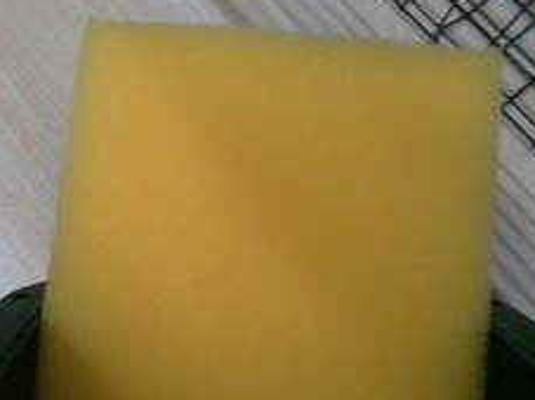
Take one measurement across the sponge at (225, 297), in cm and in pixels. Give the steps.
Actual size ≈ 6.1 cm
Endpoints: (47, 286), (487, 315)
Apparent size = √((487 - 47)² + (315 - 286)²) = 441 px
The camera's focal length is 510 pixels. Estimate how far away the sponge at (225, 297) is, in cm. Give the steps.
Distance = focal length × actual size / apparent size = 510 × 6.1 / 441 = 7.1 cm
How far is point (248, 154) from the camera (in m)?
0.068
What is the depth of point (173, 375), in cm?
6.9
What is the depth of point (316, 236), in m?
0.068
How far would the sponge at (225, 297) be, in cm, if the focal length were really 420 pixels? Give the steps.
Distance = focal length × actual size / apparent size = 420 × 6.1 / 441 = 5.8 cm
